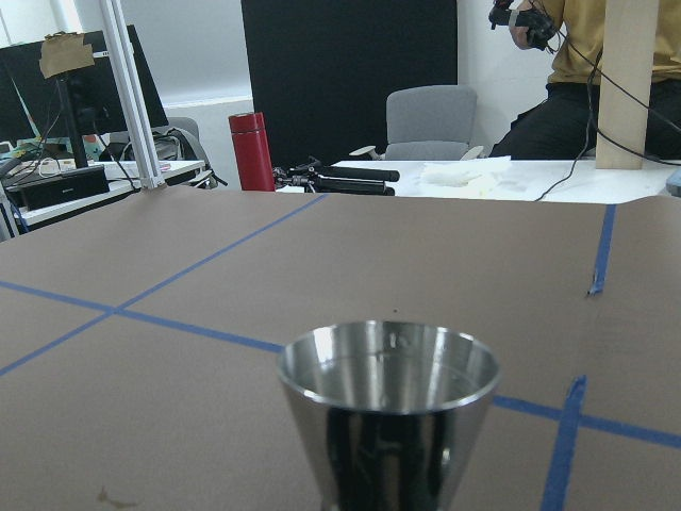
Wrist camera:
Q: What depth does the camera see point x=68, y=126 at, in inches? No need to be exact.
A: 65in
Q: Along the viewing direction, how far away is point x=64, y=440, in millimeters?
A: 310mm
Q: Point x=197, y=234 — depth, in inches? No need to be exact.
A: 26in
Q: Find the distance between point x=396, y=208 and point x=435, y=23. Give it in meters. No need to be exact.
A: 1.94m
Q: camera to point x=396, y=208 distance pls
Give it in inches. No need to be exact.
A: 27in
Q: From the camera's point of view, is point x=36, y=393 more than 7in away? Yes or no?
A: Yes
